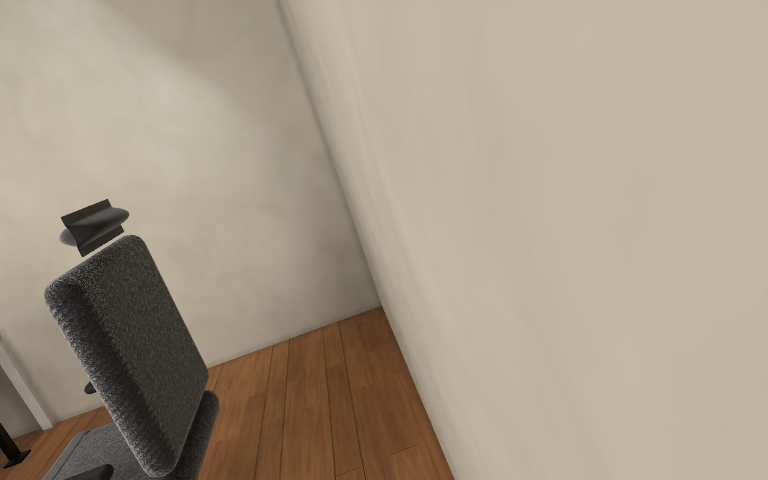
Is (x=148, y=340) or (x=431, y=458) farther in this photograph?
(x=431, y=458)

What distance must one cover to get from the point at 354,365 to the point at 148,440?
158.0 centimetres

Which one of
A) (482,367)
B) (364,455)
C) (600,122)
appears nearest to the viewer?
(600,122)

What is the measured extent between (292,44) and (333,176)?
0.881 m

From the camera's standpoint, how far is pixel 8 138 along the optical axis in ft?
8.952

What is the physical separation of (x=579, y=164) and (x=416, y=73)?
205mm

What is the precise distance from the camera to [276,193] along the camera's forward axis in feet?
10.116

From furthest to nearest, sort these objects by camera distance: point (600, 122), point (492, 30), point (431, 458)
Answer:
point (431, 458), point (492, 30), point (600, 122)

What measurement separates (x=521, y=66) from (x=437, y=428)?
1738 millimetres

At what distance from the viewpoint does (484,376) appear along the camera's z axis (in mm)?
484

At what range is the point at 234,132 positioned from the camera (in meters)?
2.938

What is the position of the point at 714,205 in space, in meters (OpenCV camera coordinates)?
(0.085, -0.009, 0.115)

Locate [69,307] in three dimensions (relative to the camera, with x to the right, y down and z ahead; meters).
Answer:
(-0.800, 0.172, 1.136)

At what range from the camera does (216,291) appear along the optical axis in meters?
3.187

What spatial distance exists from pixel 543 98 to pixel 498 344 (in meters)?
0.250

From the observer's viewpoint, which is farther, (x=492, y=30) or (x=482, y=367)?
(x=482, y=367)

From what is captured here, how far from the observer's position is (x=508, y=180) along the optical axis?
0.240m

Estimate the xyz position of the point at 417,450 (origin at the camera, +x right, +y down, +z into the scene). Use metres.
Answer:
(0.147, 0.926, 1.963)

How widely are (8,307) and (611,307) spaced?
12.594ft

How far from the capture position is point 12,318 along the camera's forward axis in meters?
2.999

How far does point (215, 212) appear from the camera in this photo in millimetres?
3047

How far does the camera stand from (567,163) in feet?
0.581
